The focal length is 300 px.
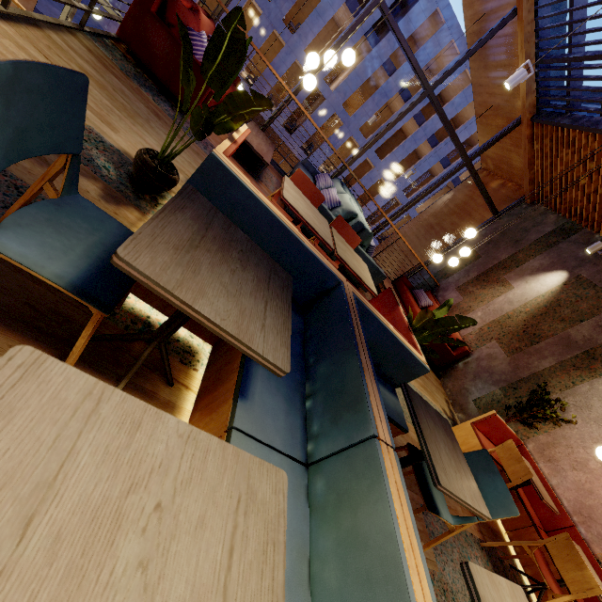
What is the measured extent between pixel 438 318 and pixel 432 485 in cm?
155

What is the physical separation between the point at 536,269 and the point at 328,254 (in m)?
5.08

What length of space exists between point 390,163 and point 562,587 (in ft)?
81.5

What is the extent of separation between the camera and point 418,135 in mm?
22375

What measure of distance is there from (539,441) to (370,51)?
24308 millimetres

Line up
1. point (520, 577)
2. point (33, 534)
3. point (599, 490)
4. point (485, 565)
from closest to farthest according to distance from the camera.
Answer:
point (33, 534) → point (485, 565) → point (520, 577) → point (599, 490)

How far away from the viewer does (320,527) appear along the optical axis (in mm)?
1113

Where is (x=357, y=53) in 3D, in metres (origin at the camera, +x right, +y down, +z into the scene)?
(4.54, -19.76, 24.00)

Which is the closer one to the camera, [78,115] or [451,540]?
[78,115]

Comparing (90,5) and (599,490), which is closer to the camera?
(90,5)

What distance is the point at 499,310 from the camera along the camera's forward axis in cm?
679

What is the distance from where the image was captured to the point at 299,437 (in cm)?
140

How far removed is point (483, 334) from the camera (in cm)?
669

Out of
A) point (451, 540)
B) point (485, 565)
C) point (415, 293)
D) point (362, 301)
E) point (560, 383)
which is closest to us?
point (362, 301)

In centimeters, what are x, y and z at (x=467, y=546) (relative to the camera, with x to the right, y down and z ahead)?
(172, 253, 311)

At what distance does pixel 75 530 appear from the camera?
16.6 inches

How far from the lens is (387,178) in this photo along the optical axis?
24.1m

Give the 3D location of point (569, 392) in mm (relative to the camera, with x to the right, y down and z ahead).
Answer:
(4475, 1528, 5016)

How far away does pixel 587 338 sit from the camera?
530 cm

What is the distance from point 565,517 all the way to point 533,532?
0.59 m

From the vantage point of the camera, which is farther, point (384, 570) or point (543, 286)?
point (543, 286)

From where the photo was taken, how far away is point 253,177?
4.73 meters

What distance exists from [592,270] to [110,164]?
26.4ft
